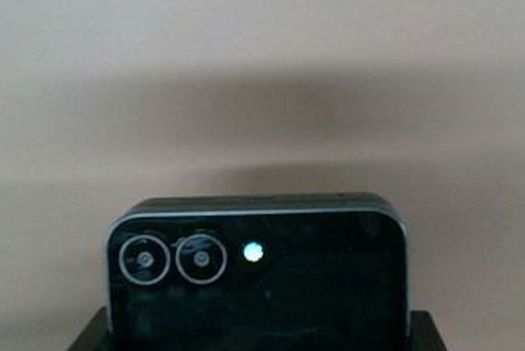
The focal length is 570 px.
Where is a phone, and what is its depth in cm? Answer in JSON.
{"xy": [258, 313], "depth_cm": 13.5}
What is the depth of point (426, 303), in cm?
25.2
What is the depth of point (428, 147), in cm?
23.9
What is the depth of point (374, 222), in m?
0.13
